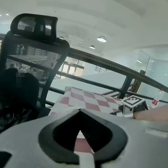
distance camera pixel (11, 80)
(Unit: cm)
About 37.6cm.

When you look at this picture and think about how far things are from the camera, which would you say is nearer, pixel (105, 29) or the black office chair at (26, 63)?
Pretty sure it's the black office chair at (26, 63).

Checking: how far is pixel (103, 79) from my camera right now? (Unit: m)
I'd estimate 2.124m.

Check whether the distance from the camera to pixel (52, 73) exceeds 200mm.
Yes.

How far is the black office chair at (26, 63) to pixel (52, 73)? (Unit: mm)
The distance is about 194mm.

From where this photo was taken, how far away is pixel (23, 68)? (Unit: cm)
I'd say 39.0cm.

